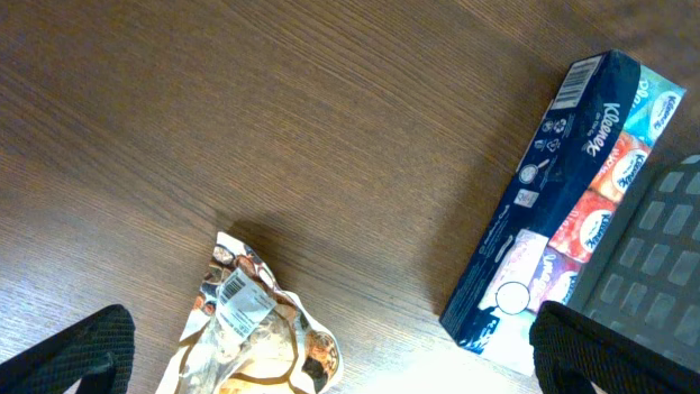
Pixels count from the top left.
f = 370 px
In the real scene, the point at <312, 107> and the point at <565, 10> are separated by 246 mm, point to point.
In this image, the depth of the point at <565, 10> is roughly 326 mm.
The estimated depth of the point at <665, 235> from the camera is 309 mm.
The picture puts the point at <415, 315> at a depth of 343 mm.
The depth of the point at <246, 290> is 289 mm.
